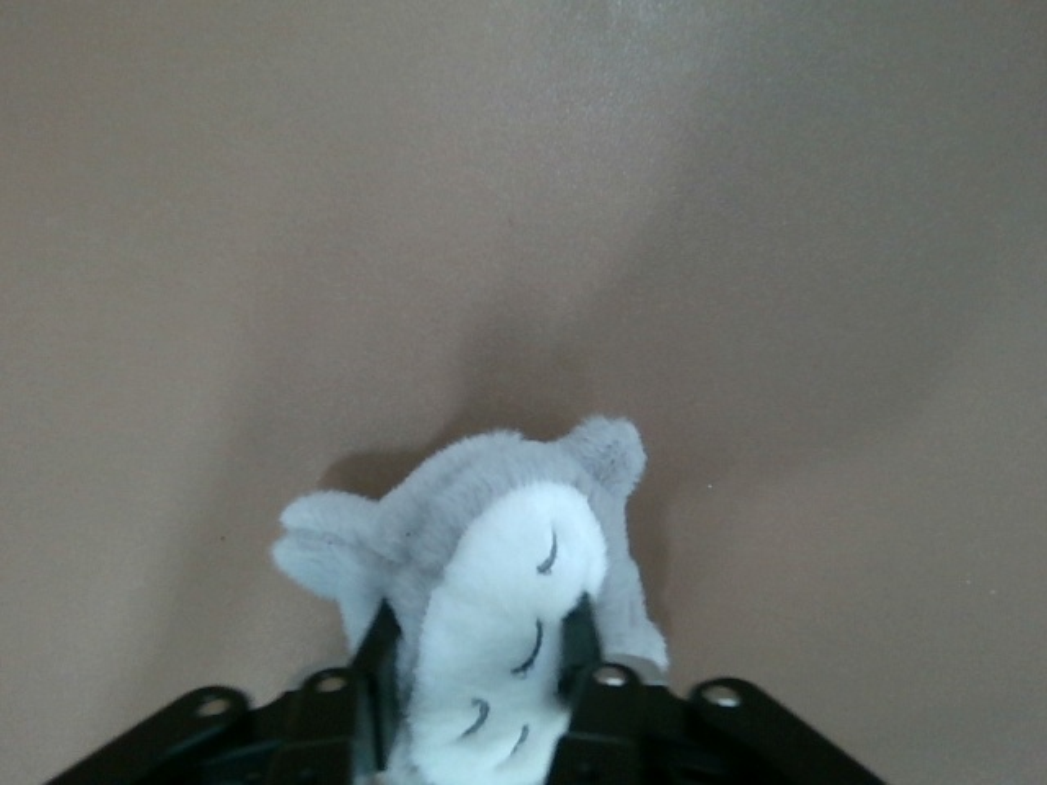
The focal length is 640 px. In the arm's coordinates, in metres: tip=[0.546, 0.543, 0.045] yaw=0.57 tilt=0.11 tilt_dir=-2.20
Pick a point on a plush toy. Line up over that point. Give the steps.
Plush toy: pixel (491, 573)
Where the gripper would land: (485, 625)
Offset right in the picture ~ 0.006 m
Offset up in the picture ~ 0.026 m
Picture right, in the arm's axes = (cos(yaw), sin(yaw)) = (cos(0.57), sin(0.57)) = (0.842, 0.540)
Picture up, in the arm's axes = (-sin(yaw), cos(yaw)) = (-0.540, 0.842)
Move = offset right * picture right + offset up * picture up = 0.006 * (0.842, 0.540) + 0.026 * (-0.540, 0.842) = (-0.009, 0.025) m
New position = tip + move = (0.546, 0.543) + (-0.009, 0.025) = (0.537, 0.568) m
Length of the move = sqrt((-0.009)**2 + 0.025**2) = 0.027 m
Lined up already (within 0.02 m)? 0.027 >= 0.02, so no
